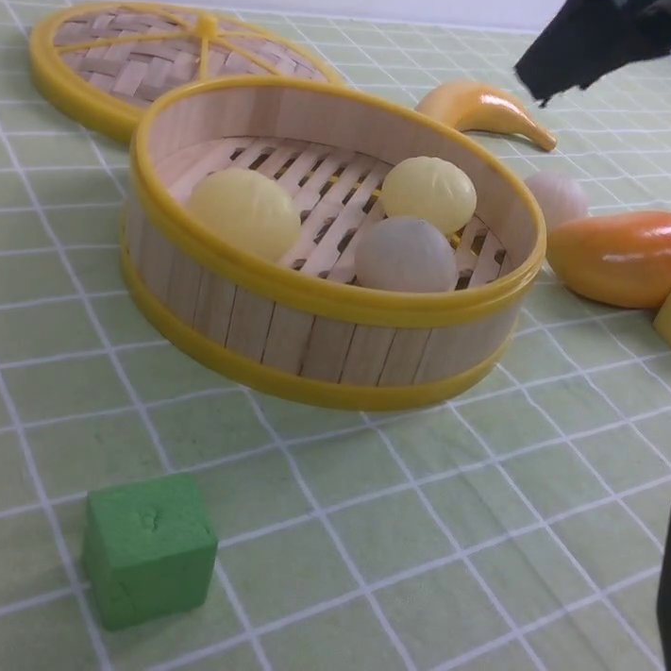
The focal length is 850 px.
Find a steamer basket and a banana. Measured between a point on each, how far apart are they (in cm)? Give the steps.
Steamer basket: at (332, 343), depth ≈ 37.6 cm
Banana: at (471, 106), depth ≈ 67.2 cm
Difference across the image ≈ 20.5 cm
Depth difference = 67.2 − 37.6 = 29.6 cm
Straight-line distance = √(difference across the image² + depth difference²) = √(20.5² + 29.6²) = 36.0 cm
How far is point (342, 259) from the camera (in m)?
0.45
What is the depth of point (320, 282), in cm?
36.0
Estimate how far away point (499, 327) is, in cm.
42.3
